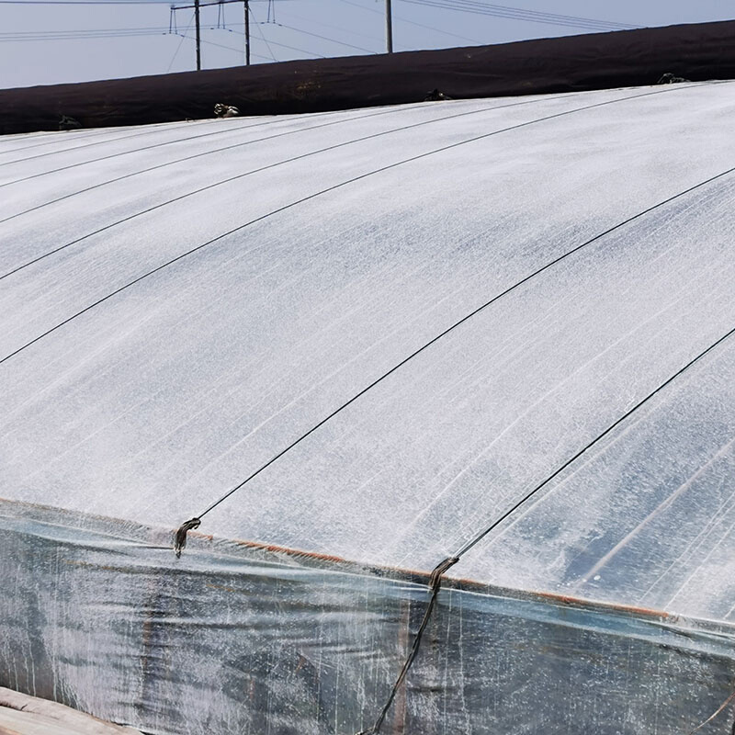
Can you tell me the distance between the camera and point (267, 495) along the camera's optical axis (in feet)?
9.23

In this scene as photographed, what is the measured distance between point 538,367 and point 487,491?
2.04 feet

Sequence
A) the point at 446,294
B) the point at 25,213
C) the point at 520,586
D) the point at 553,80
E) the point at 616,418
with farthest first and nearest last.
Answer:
the point at 553,80, the point at 25,213, the point at 446,294, the point at 616,418, the point at 520,586

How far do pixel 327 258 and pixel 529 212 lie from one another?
0.89 meters

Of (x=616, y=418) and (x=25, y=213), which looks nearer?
(x=616, y=418)

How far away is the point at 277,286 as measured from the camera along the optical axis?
397 cm

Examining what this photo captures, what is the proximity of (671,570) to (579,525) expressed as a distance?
0.27 m

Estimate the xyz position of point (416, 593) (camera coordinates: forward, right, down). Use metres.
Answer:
(2.39, 0.12, 0.56)

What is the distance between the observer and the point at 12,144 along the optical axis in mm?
8320

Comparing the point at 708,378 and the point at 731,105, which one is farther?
the point at 731,105

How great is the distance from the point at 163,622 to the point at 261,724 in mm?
423

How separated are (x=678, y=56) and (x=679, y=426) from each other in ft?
16.0

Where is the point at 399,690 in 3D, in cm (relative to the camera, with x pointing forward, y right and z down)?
(243, 8, 81)

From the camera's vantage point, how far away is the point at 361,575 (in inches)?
97.4

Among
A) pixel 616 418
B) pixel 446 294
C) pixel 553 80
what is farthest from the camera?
pixel 553 80

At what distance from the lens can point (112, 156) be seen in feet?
22.5

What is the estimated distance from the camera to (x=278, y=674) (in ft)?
8.50

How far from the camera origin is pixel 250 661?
263cm

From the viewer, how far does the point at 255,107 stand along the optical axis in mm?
8164

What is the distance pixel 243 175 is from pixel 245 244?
122 centimetres

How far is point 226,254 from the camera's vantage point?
4.34 metres

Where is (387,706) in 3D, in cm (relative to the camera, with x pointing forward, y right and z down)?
(245, 5, 85)
